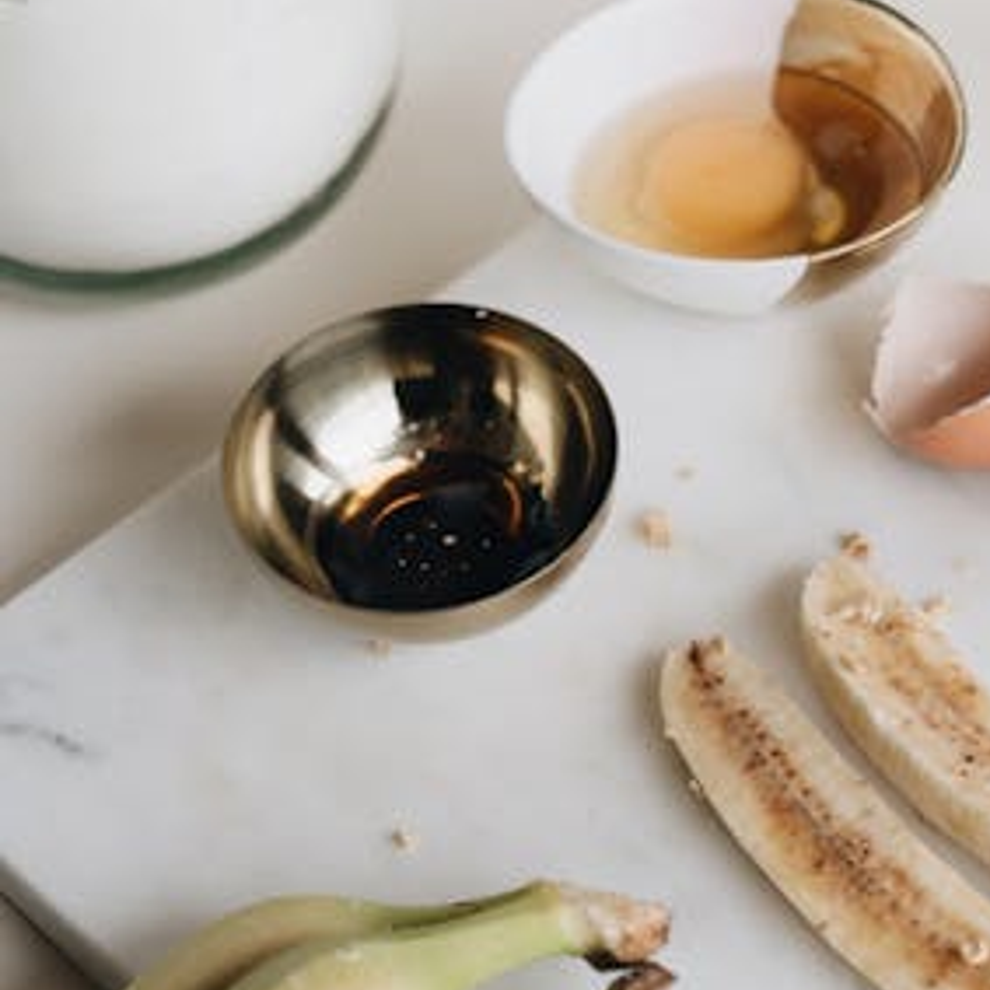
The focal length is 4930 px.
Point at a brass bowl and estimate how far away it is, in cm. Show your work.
Location: (421, 467)
Edges: (225, 484), (617, 453)
Apparent size = sqrt((617 - 225)^2 + (484 - 453)^2) = 393 px
Real size: about 7.9 cm
Distance = focal length * real size / apparent size = 4930 * 7.9 / 393 = 99.1 cm
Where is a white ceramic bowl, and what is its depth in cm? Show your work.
Location: (708, 50)
Edges: (505, 134), (963, 96)
Apparent size = sqrt((963 - 505)^2 + (134 - 96)^2) = 460 px
Real size: about 9.7 cm
Distance = focal length * real size / apparent size = 4930 * 9.7 / 460 = 104.0 cm
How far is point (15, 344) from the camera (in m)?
1.048
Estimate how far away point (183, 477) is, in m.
1.012
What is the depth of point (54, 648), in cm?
98.5
